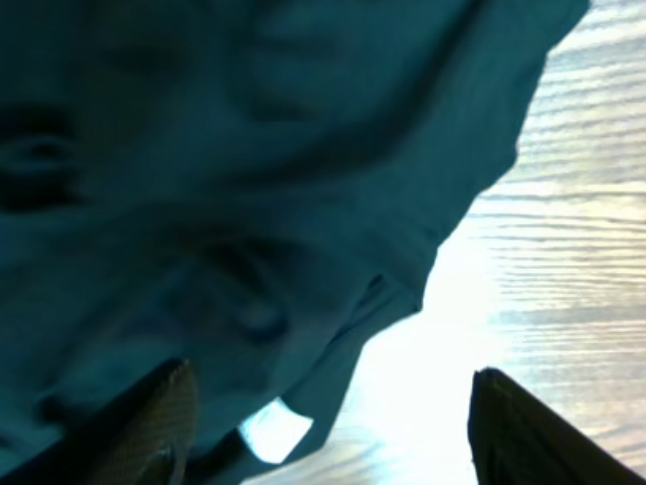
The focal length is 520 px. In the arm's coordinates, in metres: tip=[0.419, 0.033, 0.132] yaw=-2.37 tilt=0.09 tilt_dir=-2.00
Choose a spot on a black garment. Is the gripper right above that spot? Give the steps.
Black garment: at (179, 114)
Spot straight below the gripper: (308, 158)
Error right in the image ~ -0.050 m
Error up in the image ~ 0.021 m
Image right, in the arm's axes = (cos(yaw), sin(yaw)) = (cos(-2.37), sin(-2.37)) = (-0.717, -0.697)
Image up, in the arm's axes = (-sin(yaw), cos(yaw)) = (0.697, -0.717)
Move = error right * image right + error up * image up = -0.050 * (-0.717, -0.697) + 0.021 * (0.697, -0.717) = (0.050, 0.020) m
Goal = tip + move = (0.419, 0.033) + (0.050, 0.020) = (0.469, 0.053) m
Length of the move = sqrt(0.050**2 + 0.020**2) = 0.054 m
Lined up (within 0.02 m)? 0.054 >= 0.02, so no
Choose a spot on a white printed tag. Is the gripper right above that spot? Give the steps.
White printed tag: at (274, 430)
Spot straight below the gripper: (308, 158)
Error right in the image ~ -0.020 m
Error up in the image ~ -0.123 m
Image right, in the arm's axes = (cos(yaw), sin(yaw)) = (cos(-2.37), sin(-2.37)) = (-0.717, -0.697)
Image up, in the arm's axes = (-sin(yaw), cos(yaw)) = (0.697, -0.717)
Move = error right * image right + error up * image up = -0.020 * (-0.717, -0.697) + (-0.123) * (0.697, -0.717) = (-0.071, 0.102) m
Goal = tip + move = (0.419, 0.033) + (-0.071, 0.102) = (0.348, 0.135) m
Length of the move = sqrt((-0.071)**2 + 0.102**2) = 0.124 m
Lined up (within 0.02 m)? 0.124 >= 0.02, so no
